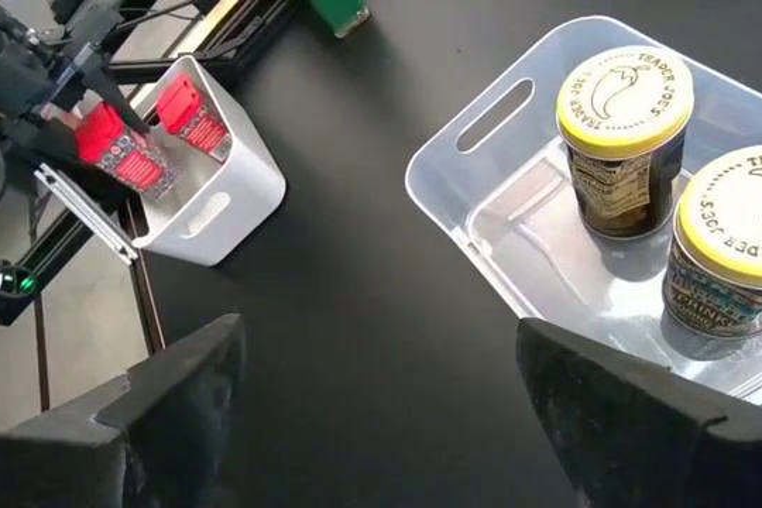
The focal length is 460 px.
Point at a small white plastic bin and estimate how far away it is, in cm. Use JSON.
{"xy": [223, 196], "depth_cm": 39.5}
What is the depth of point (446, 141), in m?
0.274
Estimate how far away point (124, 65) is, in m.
0.506
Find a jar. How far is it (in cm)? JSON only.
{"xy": [627, 96], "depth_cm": 18.6}
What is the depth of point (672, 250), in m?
0.184
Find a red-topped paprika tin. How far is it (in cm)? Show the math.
Location: (116, 148)
Opposite edges: (110, 174), (140, 134)
Span in pixels = √((140 − 110)² + (174 − 134)²) = 50 px
True span ≈ 4.6 cm
Distance from the camera = focal length × true span / span in pixels = 460 × 4.6 / 50 = 42.3 cm
